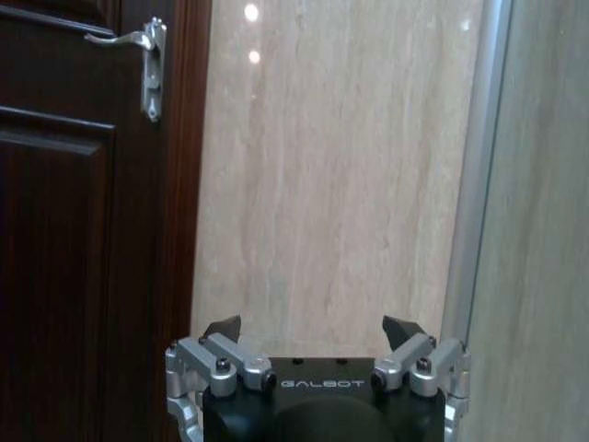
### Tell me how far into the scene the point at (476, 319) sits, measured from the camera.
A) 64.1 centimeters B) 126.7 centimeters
A) 64.1 centimeters

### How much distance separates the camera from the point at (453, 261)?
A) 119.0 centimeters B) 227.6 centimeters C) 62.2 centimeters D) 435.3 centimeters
C) 62.2 centimeters

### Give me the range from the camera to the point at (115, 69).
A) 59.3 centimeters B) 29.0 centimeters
A) 59.3 centimeters

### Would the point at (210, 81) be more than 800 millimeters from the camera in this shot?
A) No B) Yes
A) No

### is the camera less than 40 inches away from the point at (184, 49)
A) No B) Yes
B) Yes

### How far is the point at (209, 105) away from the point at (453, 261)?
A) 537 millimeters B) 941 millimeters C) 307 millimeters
A) 537 millimeters

